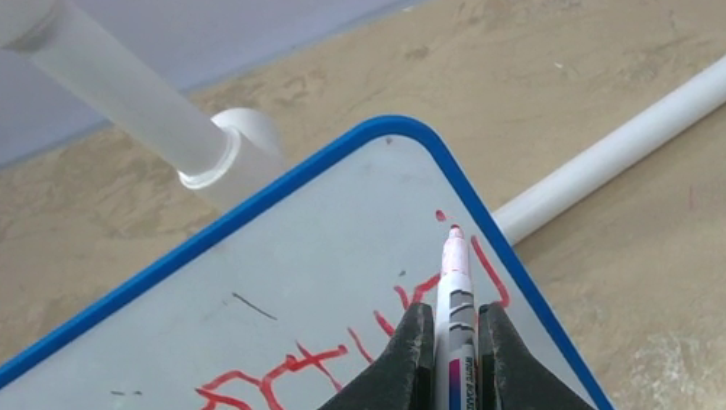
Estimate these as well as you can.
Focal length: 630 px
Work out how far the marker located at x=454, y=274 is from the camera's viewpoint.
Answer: Around 6.6 in.
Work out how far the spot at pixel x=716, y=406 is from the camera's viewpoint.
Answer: Around 11.5 in.
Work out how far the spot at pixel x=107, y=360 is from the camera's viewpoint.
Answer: Around 9.1 in.
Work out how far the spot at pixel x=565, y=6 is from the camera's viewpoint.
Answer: Around 20.0 in.
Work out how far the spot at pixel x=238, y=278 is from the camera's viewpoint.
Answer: Around 8.8 in.
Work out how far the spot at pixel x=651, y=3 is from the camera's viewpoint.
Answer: Around 18.2 in.
